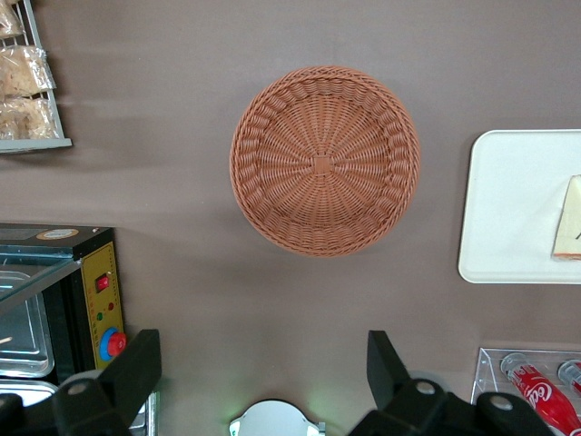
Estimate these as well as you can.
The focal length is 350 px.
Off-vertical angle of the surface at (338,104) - 88 degrees
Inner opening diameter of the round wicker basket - 0.27 metres
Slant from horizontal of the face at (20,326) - 7 degrees
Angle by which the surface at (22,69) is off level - 4 degrees
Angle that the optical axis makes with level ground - 75 degrees
